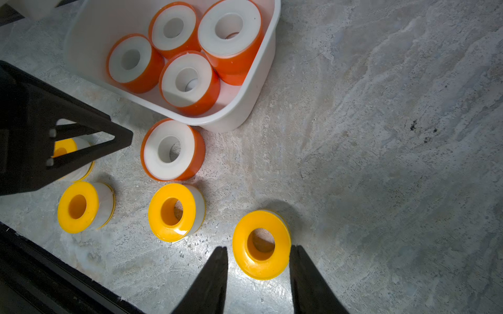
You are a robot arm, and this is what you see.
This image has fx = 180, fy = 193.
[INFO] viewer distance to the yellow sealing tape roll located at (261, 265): 165 mm
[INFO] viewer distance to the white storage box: 242 mm
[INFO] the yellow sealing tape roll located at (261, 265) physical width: 57 mm
